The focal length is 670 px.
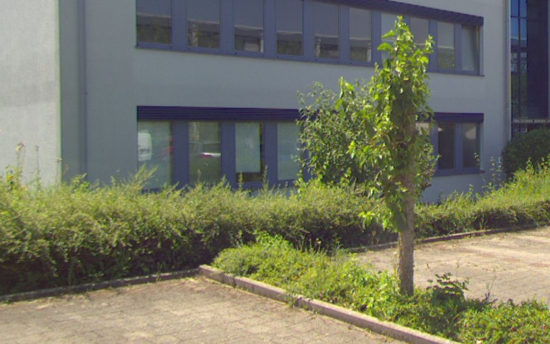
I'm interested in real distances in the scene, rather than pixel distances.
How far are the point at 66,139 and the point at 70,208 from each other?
24.7 feet

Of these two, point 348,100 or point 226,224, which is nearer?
point 348,100

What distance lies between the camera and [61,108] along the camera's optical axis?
1451 cm

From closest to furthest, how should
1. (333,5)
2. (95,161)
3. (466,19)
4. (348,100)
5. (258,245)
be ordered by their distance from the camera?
(348,100) → (258,245) → (95,161) → (333,5) → (466,19)

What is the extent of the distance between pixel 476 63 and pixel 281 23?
8.16 metres

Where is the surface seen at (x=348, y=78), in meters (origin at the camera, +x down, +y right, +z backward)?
(-0.70, 0.58, -5.16)

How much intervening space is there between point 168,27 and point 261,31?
98.4 inches

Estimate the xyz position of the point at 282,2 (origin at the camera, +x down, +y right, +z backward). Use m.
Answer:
(-4.28, 0.22, -17.60)

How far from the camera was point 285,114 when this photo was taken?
57.4 feet

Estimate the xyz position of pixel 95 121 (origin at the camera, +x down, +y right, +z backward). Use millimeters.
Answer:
(-1034, -3706, -14904)

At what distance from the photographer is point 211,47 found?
1647 centimetres

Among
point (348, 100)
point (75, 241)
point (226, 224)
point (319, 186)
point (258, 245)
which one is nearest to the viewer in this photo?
point (348, 100)

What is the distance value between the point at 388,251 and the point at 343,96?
376 cm

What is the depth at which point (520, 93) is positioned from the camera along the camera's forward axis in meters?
24.4

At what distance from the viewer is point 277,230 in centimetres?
804

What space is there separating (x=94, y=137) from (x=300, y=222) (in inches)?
312

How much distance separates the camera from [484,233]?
33.4ft

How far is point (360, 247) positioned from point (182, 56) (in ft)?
28.4

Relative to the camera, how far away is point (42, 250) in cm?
649

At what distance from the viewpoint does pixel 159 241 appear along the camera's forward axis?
24.1 feet

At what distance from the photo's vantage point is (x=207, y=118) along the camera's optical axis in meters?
16.5

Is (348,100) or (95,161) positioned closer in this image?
(348,100)

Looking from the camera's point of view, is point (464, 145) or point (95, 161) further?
point (464, 145)
